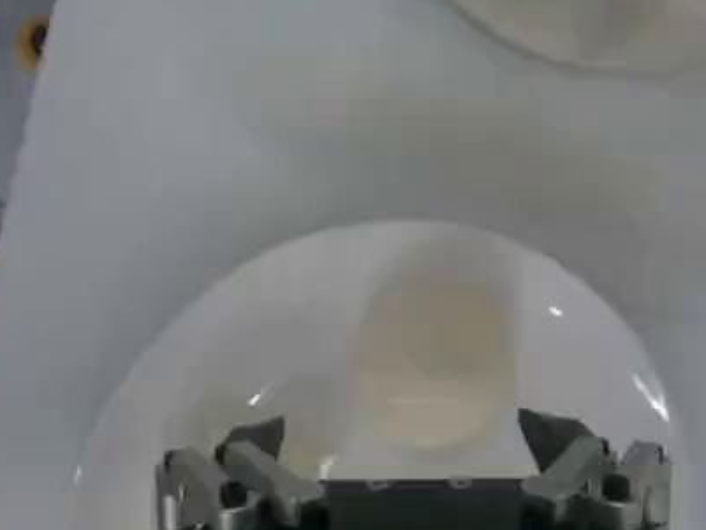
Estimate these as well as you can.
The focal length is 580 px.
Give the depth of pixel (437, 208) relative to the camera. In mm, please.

305

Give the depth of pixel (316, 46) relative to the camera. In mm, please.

303

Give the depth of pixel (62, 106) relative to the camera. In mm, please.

278

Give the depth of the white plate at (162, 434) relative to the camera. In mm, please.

261

